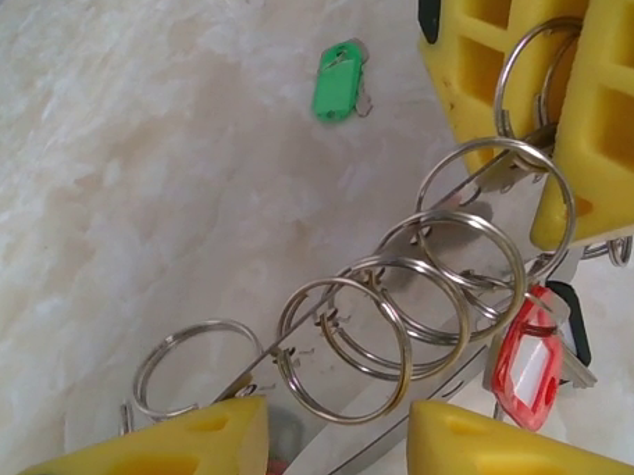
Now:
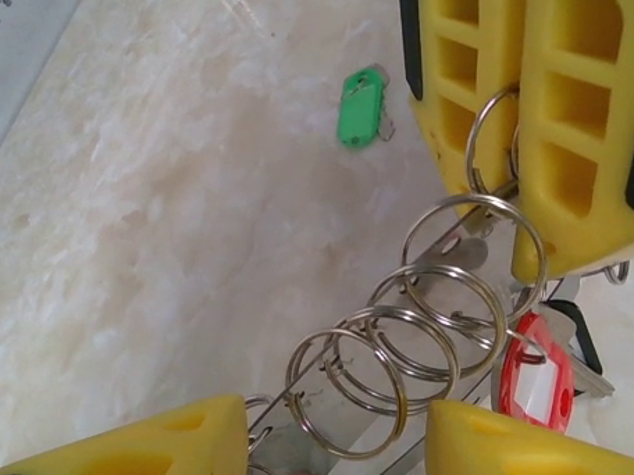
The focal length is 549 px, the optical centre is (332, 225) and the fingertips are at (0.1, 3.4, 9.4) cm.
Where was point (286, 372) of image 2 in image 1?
[278, 324]
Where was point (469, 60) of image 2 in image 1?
out of view
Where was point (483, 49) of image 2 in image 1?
out of view
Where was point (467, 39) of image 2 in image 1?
out of view
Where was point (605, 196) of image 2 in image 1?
out of view
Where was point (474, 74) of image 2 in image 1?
[508, 8]
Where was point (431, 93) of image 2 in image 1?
[449, 33]
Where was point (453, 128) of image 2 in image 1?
[472, 74]
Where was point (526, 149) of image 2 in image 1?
[576, 93]
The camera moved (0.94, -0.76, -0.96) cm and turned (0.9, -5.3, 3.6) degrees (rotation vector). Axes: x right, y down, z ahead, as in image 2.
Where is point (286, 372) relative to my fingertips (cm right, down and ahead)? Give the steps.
In image 1: (278, 324)
Lens distortion: small
Without the rotation = (278, 324) rotated by (-0.9, 5.3, -3.6) degrees = (335, 334)
Parallax in x = 335 − 286 = 49 px
Pixels from centre = 335 − 332 = 3 px
Depth = (focal length × move right − pixels from centre × move ahead) / parallax = (549 × 0.94 − 3 × (-0.96)) / 49 = (516.06 − (-2.88)) / 49 = 518.94 / 49 = 10.6 cm
Right of the camera = (x − centre x) × depth / focal length = (286 − 332) × 10.6 / 549 = -0.9 cm
Down from the camera = (y − centre y) × depth / focal length = (372 − 225) × 10.6 / 549 = 2.8 cm
From the fingertips = (right, down, depth) − fingertips = (-0.9, 2.8, 10.6) − (0.1, 3.4, 9.4) = (-1.0, -0.6, 1.2) cm
Between the fingers? maybe
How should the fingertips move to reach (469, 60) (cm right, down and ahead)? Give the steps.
In image 1: out of view, so can't triangulate
Depth ≈ 9.5 cm
Right of the camera = (x − centre x) × depth / focal length = (469 − 332) × 9.5 / 549 = 2.4 cm
Down from the camera = (y − centre y) × depth / focal length = (60 − 225) × 9.5 / 549 = -2.9 cm
From the fingertips = (right, down, depth) − fingertips = (2.4, -2.9, 9.5) − (0.1, 3.4, 9.4) = (2.3, -6.3, 0.1) cm
Between the fingers? no
